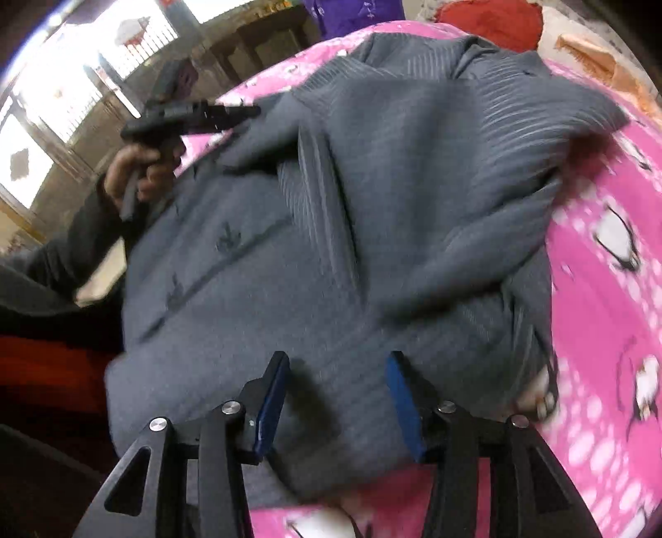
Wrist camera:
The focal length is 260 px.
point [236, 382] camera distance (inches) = 5.3
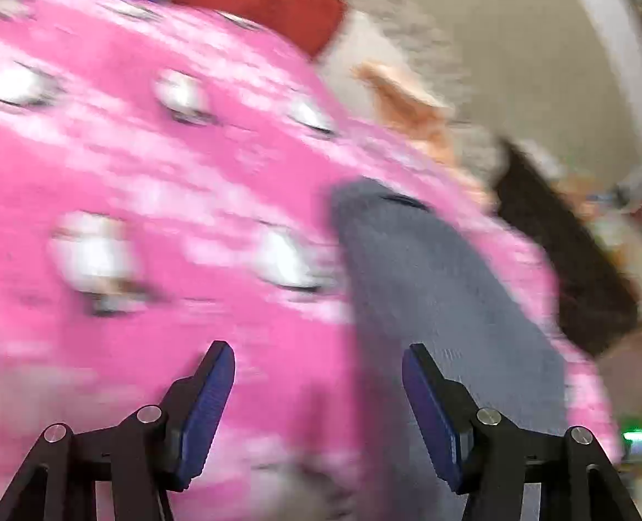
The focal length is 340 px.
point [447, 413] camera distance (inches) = 3.0
